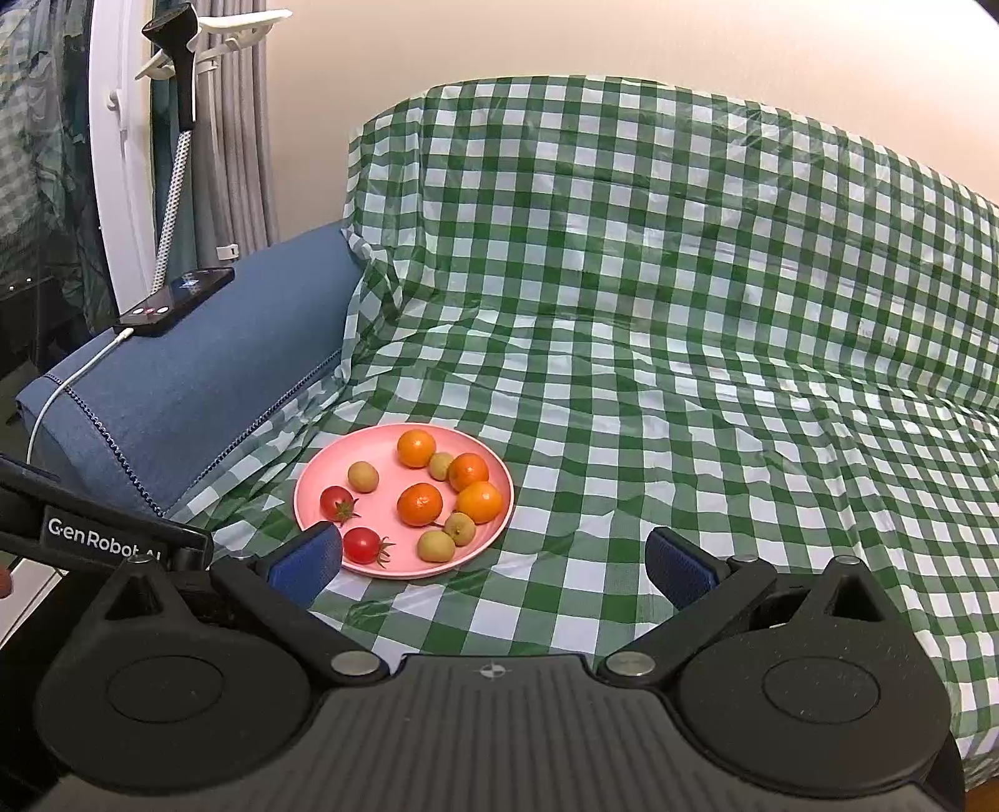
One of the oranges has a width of 40 mm.
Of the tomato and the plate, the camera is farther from the plate.
